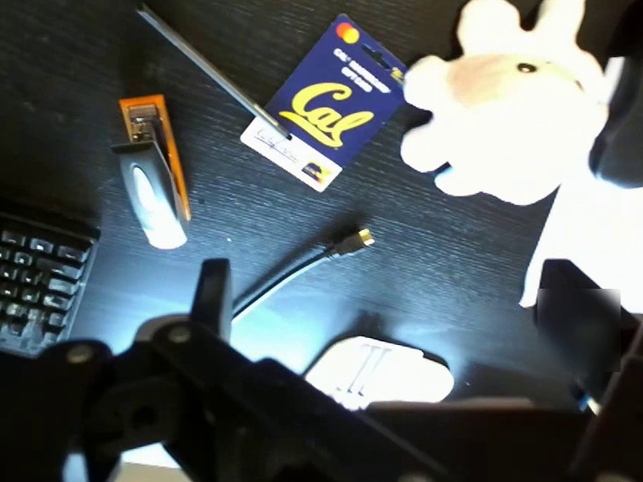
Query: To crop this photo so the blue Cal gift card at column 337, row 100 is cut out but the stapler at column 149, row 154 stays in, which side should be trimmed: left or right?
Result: right
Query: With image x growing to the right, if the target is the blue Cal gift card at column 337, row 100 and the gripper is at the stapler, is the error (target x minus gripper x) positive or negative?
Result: positive
